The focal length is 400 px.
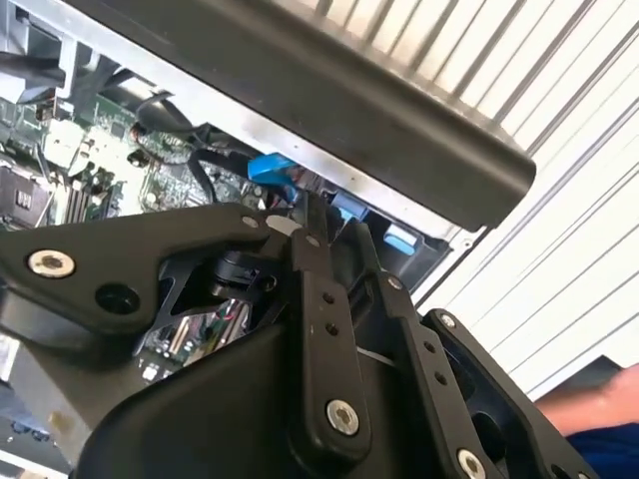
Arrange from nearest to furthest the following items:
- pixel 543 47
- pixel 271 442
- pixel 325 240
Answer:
1. pixel 271 442
2. pixel 325 240
3. pixel 543 47

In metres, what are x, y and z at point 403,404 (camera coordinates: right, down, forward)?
(0.018, 0.035, 0.082)

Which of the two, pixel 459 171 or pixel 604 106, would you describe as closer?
pixel 459 171

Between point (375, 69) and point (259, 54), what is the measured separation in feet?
0.154

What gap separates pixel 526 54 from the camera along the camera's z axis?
0.893 feet

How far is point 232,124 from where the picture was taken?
0.558ft

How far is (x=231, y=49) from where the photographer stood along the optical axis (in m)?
0.155

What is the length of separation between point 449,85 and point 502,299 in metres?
0.216

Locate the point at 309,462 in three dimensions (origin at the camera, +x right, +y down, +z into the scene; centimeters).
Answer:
(-0.1, 3.5, 6.1)

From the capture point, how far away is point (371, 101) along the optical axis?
16.0cm

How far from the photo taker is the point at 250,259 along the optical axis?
0.106 metres

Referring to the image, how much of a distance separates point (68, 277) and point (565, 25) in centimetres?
31.8

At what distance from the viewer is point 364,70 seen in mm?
159

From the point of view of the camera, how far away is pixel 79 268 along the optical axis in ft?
0.229

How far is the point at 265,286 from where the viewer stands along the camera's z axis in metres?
0.112

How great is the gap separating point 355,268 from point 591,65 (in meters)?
0.255

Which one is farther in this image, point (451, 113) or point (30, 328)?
point (451, 113)

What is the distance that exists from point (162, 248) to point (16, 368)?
32 millimetres

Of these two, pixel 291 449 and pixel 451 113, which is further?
pixel 451 113

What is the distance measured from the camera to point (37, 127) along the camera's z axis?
1.163 feet

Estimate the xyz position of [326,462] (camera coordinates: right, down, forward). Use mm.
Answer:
(1, 34, 60)

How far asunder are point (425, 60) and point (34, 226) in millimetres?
413

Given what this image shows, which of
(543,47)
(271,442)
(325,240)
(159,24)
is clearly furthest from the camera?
(543,47)
